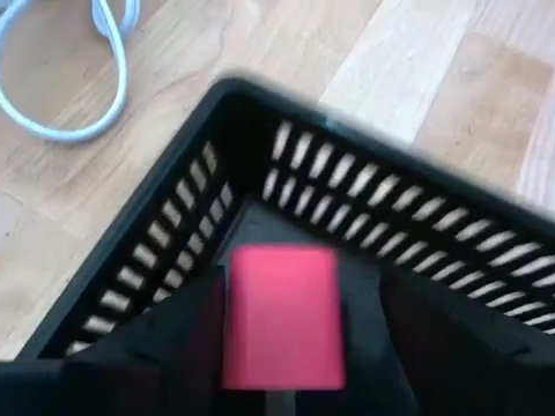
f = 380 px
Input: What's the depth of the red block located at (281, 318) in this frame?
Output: 4 inches
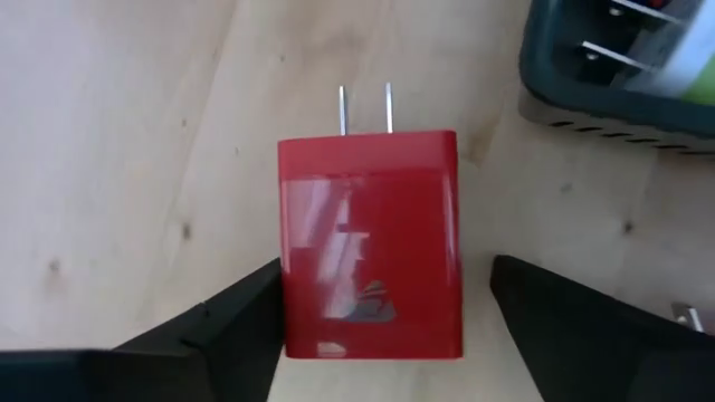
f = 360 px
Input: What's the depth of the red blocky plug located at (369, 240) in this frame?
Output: 3 inches
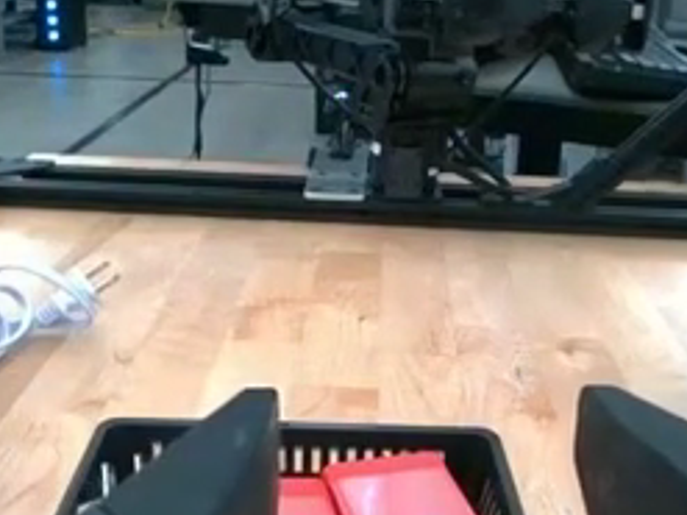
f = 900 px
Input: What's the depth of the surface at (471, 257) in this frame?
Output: 28 inches
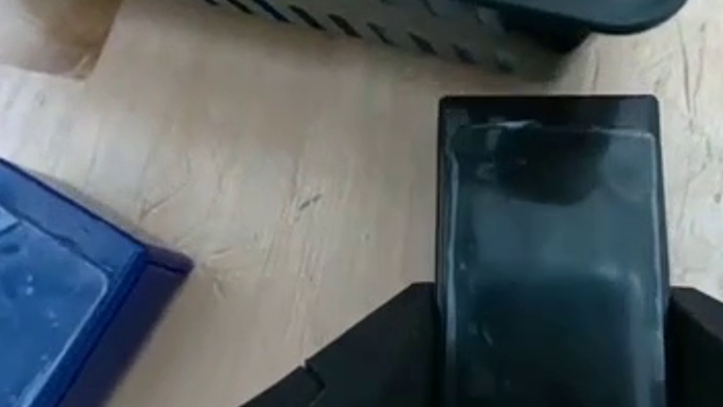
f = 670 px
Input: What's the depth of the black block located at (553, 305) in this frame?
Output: 3 inches
